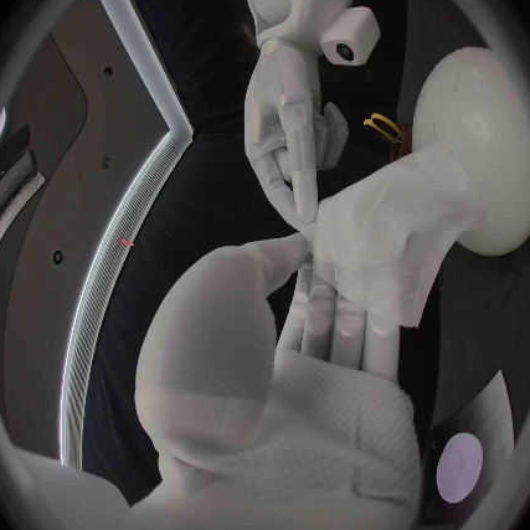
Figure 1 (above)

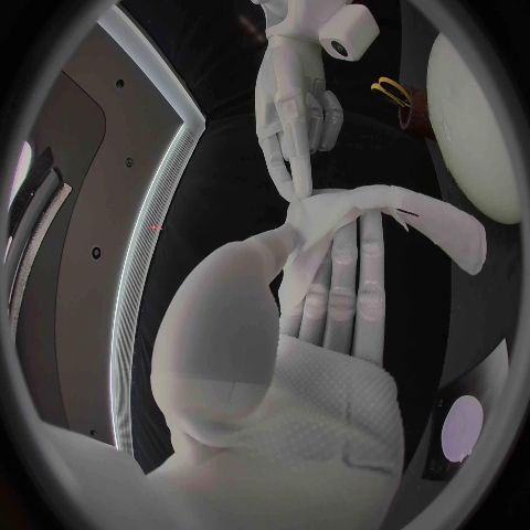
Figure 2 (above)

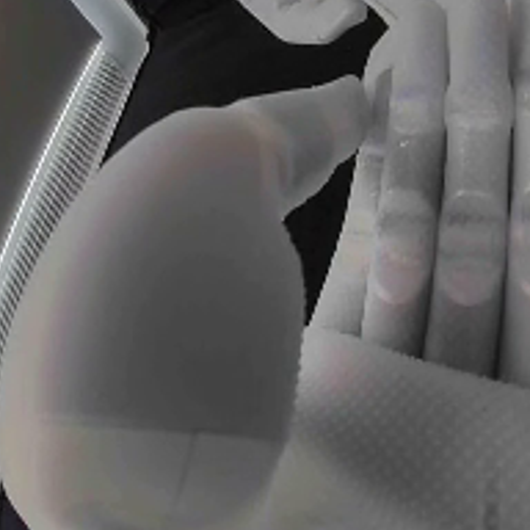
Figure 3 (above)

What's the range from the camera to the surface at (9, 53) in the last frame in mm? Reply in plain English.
1044 mm.
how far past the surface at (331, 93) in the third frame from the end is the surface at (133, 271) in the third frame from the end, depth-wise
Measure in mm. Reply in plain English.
I'd say 256 mm.
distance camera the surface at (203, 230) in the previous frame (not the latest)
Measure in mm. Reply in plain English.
The camera is 896 mm from the surface at (203, 230) in the previous frame (not the latest).
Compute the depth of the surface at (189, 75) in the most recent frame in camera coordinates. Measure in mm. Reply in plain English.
1185 mm or so.
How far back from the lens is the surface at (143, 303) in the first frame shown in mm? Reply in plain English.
About 873 mm.
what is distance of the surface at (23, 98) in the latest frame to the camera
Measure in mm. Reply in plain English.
1100 mm, roughly.
